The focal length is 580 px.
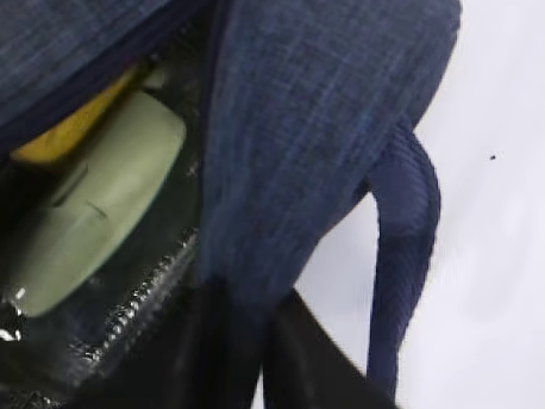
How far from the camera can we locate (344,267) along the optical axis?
339 millimetres

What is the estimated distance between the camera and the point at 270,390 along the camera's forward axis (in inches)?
4.16

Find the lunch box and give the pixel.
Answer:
(101, 221)

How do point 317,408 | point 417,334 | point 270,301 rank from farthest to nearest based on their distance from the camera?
point 417,334, point 270,301, point 317,408

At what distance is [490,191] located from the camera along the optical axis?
36.8 cm

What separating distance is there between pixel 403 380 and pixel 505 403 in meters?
0.069

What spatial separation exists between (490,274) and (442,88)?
0.117m

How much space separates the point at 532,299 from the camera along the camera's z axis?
37.4cm

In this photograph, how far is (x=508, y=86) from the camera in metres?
0.375

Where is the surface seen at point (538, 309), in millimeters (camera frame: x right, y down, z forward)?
(164, 65, 375)

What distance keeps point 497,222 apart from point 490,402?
0.109 m

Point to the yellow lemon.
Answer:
(73,124)

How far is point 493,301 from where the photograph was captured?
36.6 centimetres

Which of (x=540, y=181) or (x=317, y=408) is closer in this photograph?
(x=317, y=408)

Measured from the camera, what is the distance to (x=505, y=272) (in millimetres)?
369

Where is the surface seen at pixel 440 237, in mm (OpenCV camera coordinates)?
(101, 20, 358)

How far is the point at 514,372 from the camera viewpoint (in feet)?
1.209

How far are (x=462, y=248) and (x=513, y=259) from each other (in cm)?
3.6

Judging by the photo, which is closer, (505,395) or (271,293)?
(271,293)
